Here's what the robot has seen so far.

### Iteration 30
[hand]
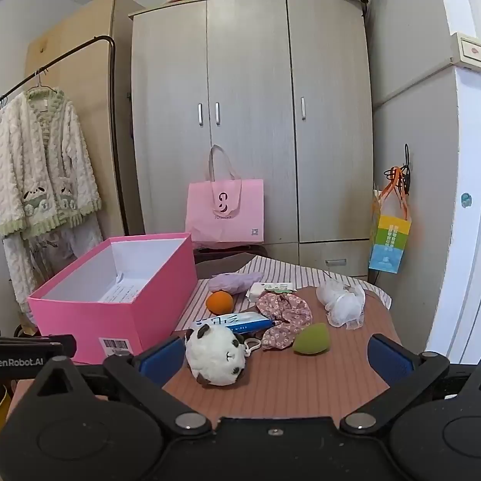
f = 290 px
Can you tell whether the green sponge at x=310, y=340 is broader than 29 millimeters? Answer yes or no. Yes.
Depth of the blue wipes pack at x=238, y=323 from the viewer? ~407 millimeters.

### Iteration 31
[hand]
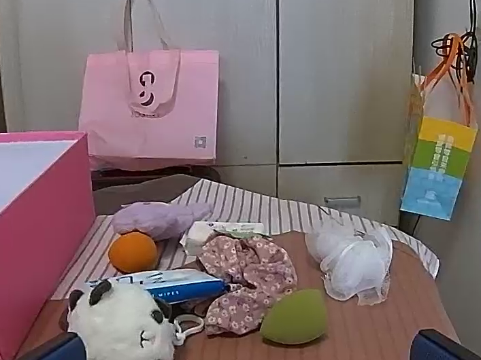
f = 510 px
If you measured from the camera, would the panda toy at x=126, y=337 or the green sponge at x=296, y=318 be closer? The panda toy.
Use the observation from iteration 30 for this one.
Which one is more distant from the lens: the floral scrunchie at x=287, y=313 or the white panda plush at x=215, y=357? The floral scrunchie.
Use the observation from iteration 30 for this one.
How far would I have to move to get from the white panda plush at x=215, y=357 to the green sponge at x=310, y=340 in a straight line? ~136 millimeters.
